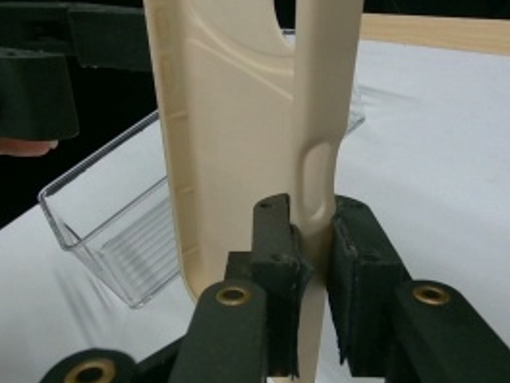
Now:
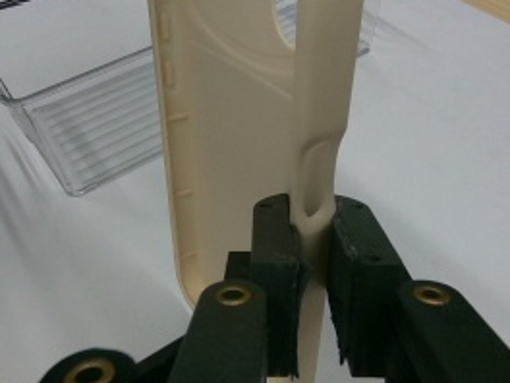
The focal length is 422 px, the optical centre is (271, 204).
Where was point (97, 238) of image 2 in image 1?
[154, 340]
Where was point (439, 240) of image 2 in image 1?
[448, 277]
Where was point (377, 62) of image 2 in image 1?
[372, 127]
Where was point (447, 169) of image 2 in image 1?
[448, 207]
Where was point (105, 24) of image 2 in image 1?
[150, 163]
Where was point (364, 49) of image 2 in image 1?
[359, 119]
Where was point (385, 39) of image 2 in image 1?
[377, 105]
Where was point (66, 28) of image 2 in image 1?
[123, 175]
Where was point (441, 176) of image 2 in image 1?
[443, 216]
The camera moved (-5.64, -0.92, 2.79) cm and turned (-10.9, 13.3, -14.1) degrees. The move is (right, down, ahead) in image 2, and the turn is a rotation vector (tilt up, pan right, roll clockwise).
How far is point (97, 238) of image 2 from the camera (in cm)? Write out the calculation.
In image 1: (154, 340)
Lens distortion: small
Corrected for the turn = (154, 340) rotated by (10.9, -13.3, 14.1) degrees = (24, 219)
Parallax in x = 24 − 97 = -73 px
Pixels from centre = 24 − 271 = -247 px
Depth = (focal length × move right − pixels from centre × move ahead) / parallax = (422 × (-5.64) − (-247) × 2.79) / (-73) = (-2380.08 − (-689.13)) / (-73) = -1690.95 / (-73) = 23.2 cm
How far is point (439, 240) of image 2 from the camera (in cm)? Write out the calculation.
In image 1: (448, 277)
Lens distortion: small
Corrected for the turn = (448, 277) rotated by (10.9, -13.3, 14.1) degrees = (328, 221)
Parallax in x = 328 − 439 = -111 px
Pixels from centre = 328 − 271 = 57 px
Depth = (focal length × move right − pixels from centre × move ahead) / parallax = (422 × (-5.64) − 57 × 2.79) / (-111) = (-2380.08 − 159.03) / (-111) = -2539.11 / (-111) = 22.9 cm
